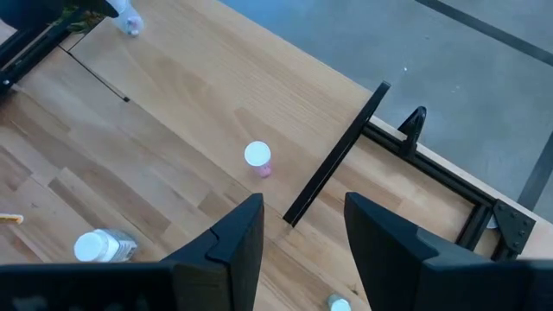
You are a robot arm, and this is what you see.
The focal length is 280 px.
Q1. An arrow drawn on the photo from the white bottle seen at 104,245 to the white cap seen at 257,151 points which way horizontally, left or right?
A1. right

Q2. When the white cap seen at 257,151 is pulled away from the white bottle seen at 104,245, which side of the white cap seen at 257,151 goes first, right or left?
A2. right

